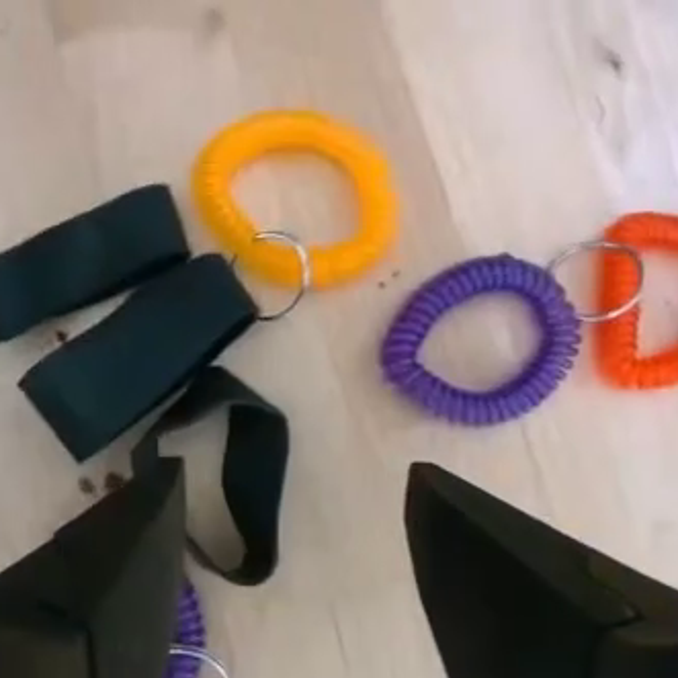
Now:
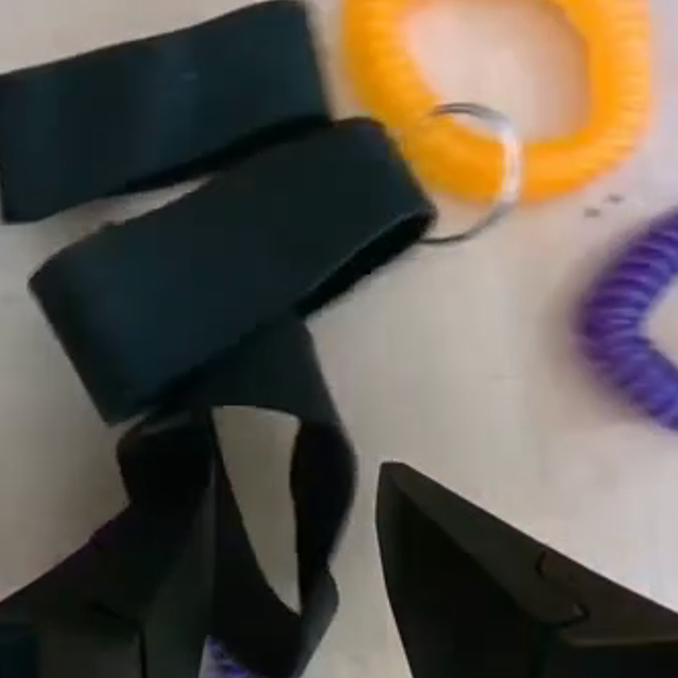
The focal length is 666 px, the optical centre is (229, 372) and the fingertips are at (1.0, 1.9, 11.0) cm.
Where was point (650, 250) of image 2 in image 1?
[416, 307]
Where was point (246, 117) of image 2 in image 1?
[135, 259]
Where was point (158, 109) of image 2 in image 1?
[79, 263]
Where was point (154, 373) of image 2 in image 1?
[104, 431]
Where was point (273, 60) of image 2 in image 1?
[149, 223]
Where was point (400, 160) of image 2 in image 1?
[234, 281]
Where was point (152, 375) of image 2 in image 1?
[103, 432]
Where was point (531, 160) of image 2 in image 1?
[322, 260]
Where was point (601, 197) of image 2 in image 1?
[386, 273]
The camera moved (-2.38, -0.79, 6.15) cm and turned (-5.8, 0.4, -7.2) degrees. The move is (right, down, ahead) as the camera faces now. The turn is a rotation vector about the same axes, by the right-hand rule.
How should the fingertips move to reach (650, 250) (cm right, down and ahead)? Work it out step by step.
Match in image 1: (416, 307)
Lens distortion: small
Without the rotation = (416, 307) rotated by (5.8, -0.4, 7.2) degrees = (424, 263)
Disparity in x = 424 − 650 = -226 px
Pixels from centre = 424 − 229 = 195 px
Depth = (focal length × move right − pixels from centre × move ahead) ÷ disparity = (666 × (-2.38) − 195 × 6.15) ÷ (-226) = (-1585.08 − 1199.25) ÷ (-226) = -2784.33 ÷ (-226) = 12.3 cm
Right of the camera = (x − centre x) × depth ÷ focal length = (650 − 229) × 12.3 ÷ 666 = 7.8 cm
Down from the camera = (y − centre y) × depth ÷ focal length = (250 − 372) × 12.3 ÷ 666 = -2.3 cm
Offset = (right, down, depth) − fingertips = (7.8, -2.3, 12.3) − (1.0, 1.9, 11.0) = (6.8, -4.2, 1.3) cm
Between the fingers? no
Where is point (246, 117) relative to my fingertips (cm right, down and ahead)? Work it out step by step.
Match in image 1: (135, 259)
Lens distortion: small
Without the rotation = (135, 259) rotated by (5.8, -0.4, 7.2) degrees = (148, 177)
Disparity in x = 148 − 246 = -98 px
Pixels from centre = 148 − 229 = -81 px
Depth = (focal length × move right − pixels from centre × move ahead) ÷ disparity = (666 × (-2.38) − (-81) × 6.15) ÷ (-98) = (-1585.08 − (-498.15)) ÷ (-98) = -1086.93 ÷ (-98) = 11.1 cm
Right of the camera = (x − centre x) × depth ÷ focal length = (246 − 229) × 11.1 ÷ 666 = 0.3 cm
Down from the camera = (y − centre y) × depth ÷ focal length = (117 − 372) × 11.1 ÷ 666 = -4.2 cm
Offset = (right, down, depth) − fingertips = (0.3, -4.2, 11.1) − (1.0, 1.9, 11.0) = (-0.7, -6.1, 0.1) cm
Between the fingers? no
